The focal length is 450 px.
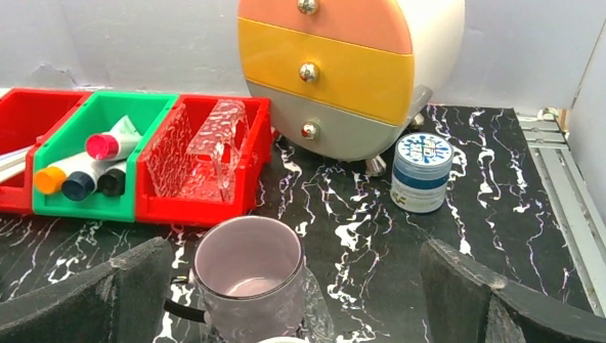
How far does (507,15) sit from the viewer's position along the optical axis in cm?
61.1

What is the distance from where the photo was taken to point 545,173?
581 mm

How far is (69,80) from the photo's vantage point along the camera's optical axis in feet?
2.574

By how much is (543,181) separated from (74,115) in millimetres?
594

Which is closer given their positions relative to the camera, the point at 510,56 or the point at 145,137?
the point at 145,137

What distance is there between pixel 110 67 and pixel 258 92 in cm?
33.3

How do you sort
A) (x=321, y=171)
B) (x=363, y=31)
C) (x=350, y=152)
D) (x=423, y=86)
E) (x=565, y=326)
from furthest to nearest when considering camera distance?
(x=321, y=171) > (x=350, y=152) > (x=423, y=86) > (x=363, y=31) > (x=565, y=326)

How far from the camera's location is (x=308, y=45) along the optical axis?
19.24 inches

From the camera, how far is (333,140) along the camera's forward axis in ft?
1.788

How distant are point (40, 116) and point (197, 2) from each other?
10.79 inches

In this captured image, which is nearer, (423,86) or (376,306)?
(376,306)

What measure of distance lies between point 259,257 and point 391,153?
0.259 metres

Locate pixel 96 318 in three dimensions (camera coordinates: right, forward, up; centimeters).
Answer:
(-4.6, 9.7, -3.3)

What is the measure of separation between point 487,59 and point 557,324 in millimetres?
653

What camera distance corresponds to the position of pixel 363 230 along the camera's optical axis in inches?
19.33

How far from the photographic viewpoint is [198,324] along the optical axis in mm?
408

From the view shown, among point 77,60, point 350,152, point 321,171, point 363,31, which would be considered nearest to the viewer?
point 363,31

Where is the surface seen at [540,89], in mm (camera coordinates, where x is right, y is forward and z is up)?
(359, 663, 123)

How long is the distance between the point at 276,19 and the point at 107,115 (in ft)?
0.889

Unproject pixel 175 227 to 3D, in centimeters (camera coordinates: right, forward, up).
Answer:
(-14.5, 50.9, -6.5)

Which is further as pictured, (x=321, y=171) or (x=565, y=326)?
(x=321, y=171)

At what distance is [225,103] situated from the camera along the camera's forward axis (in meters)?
0.516

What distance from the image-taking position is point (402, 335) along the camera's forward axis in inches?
15.28
